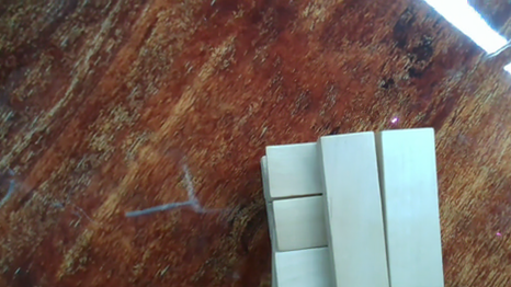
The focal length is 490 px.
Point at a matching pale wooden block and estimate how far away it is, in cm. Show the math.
Location: (406, 146)
Opposite edges: (384, 212), (438, 208)
Size in the image = √((438 − 384)² + (212 − 208)²) = 54 px
True size ≈ 2.5 cm
Distance = focal length × true size ÷ size in the image = 490 × 2.5 ÷ 54 = 22.7 cm
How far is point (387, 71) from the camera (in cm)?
33.5
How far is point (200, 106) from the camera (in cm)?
32.2
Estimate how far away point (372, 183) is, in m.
0.228
